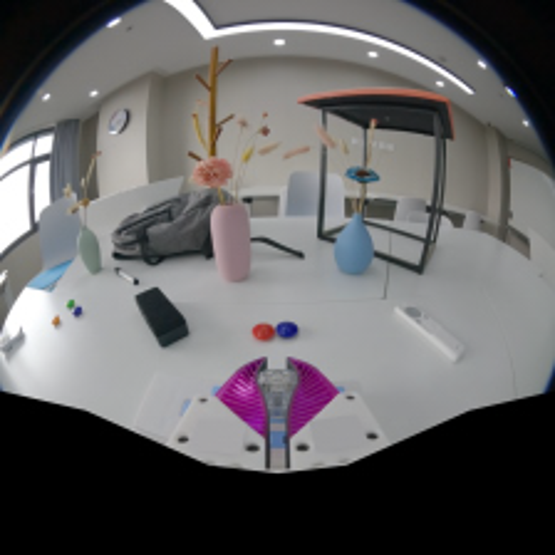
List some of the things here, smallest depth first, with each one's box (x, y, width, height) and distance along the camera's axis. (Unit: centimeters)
- black rectangular case: [136, 287, 52, 60], 28.1 cm
- red candy: [253, 325, 22, 17], 29.1 cm
- white remote control: [396, 305, 67, 57], 29.1 cm
- blue candy: [275, 322, 22, 17], 29.3 cm
- pink vase: [211, 203, 39, 79], 38.6 cm
- blue vase: [334, 213, 40, 62], 42.6 cm
- gray backpack: [111, 188, 107, 77], 51.8 cm

